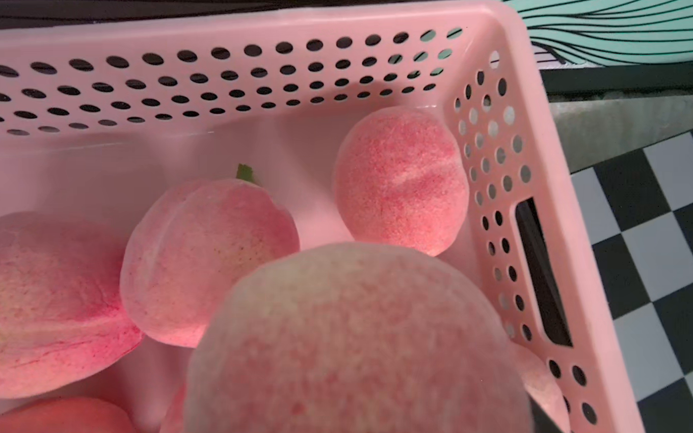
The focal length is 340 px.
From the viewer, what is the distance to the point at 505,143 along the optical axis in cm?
17.0

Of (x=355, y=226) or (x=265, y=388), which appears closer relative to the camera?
(x=265, y=388)

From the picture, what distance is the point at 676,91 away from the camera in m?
0.28

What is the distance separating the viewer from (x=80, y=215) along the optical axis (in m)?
0.21

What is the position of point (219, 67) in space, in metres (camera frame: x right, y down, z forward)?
(-0.061, -0.069, 0.172)

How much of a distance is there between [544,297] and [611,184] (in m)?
0.09

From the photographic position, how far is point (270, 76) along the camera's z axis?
18.4 cm

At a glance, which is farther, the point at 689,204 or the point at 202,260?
the point at 689,204

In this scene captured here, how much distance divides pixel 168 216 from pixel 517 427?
0.14 meters

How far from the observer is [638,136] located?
0.801 ft

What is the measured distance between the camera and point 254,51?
16.5 cm

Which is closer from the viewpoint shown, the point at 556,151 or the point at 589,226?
the point at 556,151

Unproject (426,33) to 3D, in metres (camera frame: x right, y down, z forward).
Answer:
(0.043, -0.091, 0.176)

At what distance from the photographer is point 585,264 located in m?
0.14

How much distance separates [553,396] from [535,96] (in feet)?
0.41

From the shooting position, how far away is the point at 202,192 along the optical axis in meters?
0.16

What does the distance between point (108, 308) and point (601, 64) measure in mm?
376

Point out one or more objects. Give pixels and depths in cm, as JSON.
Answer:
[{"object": "basket", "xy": [207, 27], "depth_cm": 15.0}]
